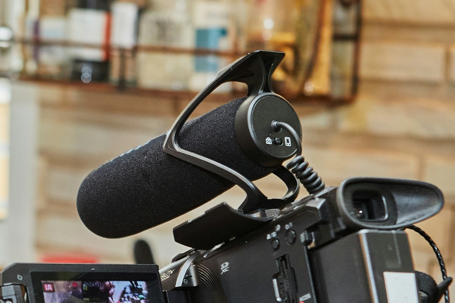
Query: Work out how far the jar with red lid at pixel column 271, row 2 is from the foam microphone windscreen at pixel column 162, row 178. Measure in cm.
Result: They're about 59.1 cm apart.
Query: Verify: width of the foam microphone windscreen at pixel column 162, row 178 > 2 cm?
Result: yes
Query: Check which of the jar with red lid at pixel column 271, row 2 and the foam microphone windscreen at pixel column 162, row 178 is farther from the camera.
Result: That would be the jar with red lid.
